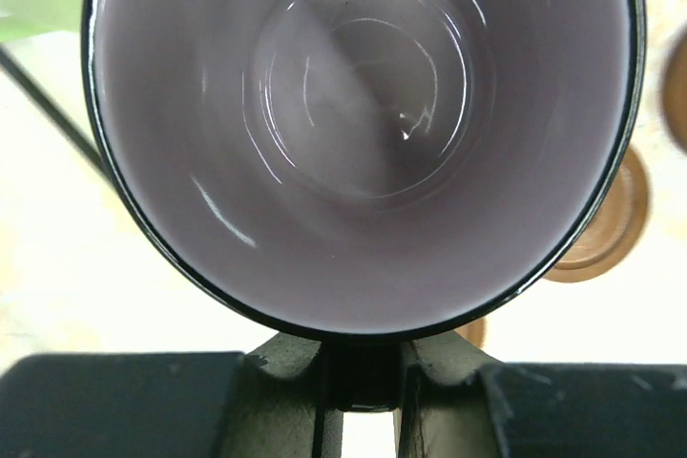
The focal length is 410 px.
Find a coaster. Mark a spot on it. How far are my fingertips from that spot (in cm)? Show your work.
Where the fingertips would meet: at (369, 282), depth ≈ 14.9 cm
Coaster: at (608, 239), depth ≈ 29.0 cm
Forward = object depth − fingertip depth = 29.0 − 14.9 = 14.1 cm
Right of the fingertips ≈ 16.9 cm
Down from the fingertips ≈ -1.2 cm
Straight-line distance = √(forward² + right² + down²) = √(14.1² + 16.9² + (-1.2)²) = 22.0 cm
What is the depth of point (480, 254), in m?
0.087
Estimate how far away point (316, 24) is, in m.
0.126
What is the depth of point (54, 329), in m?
0.289
